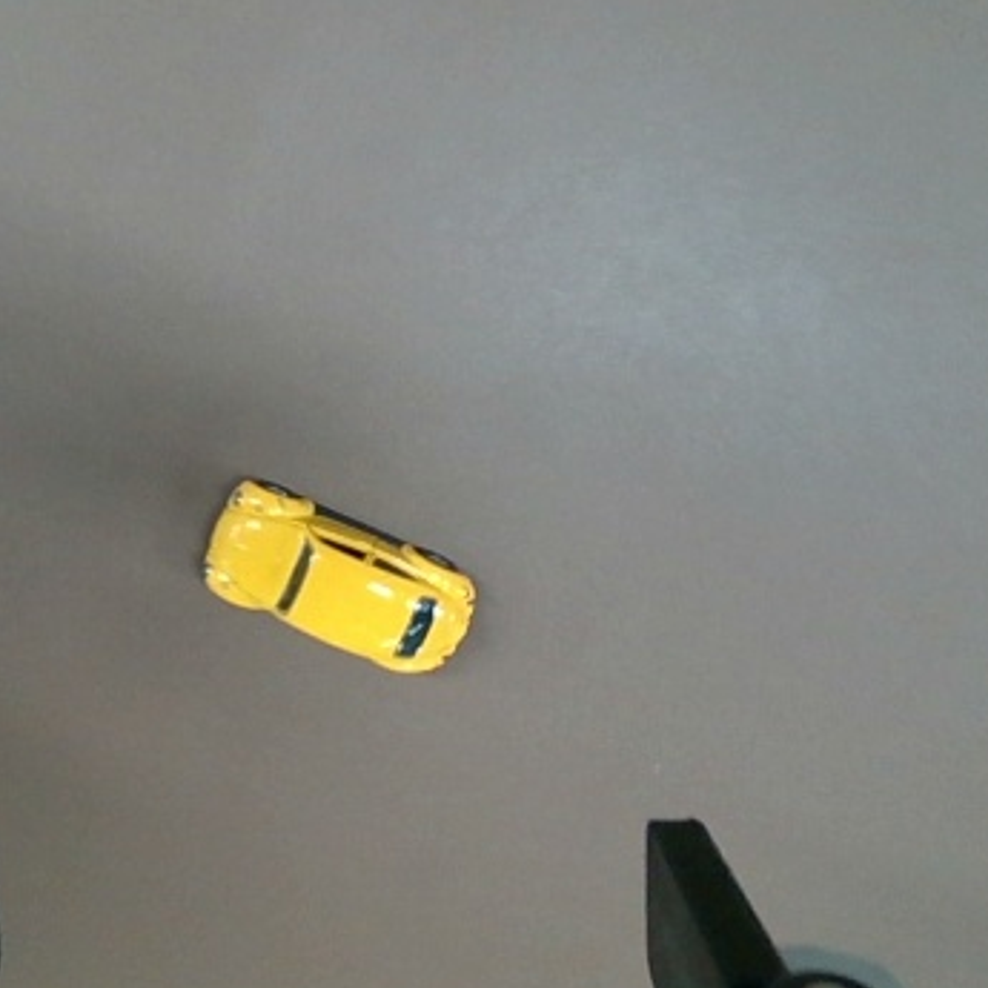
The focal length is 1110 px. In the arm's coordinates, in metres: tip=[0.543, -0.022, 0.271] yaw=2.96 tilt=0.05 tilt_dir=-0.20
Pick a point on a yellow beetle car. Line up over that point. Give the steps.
Yellow beetle car: pixel (373, 594)
Spot straight below the gripper: (394, 502)
Gap right in the image ≈ -0.006 m
Gap up in the image ≈ -0.028 m
Image right, in the arm's axes = (cos(yaw), sin(yaw)) = (cos(2.96), sin(2.96)) = (-0.984, 0.181)
Image up, in the arm's axes = (-sin(yaw), cos(yaw)) = (-0.181, -0.984)
Move = gap right × image right + gap up × image up = -0.006 × (-0.984, 0.181) + (-0.028) × (-0.181, -0.984) = (0.011, 0.026) m
Target = tip + move = (0.543, -0.022) + (0.011, 0.026) = (0.554, 0.004) m
Distance to move = √(0.011² + 0.026²) = 0.028 m
Already lined up (within 0.02 m)? 0.028 ≥ 0.02, so no
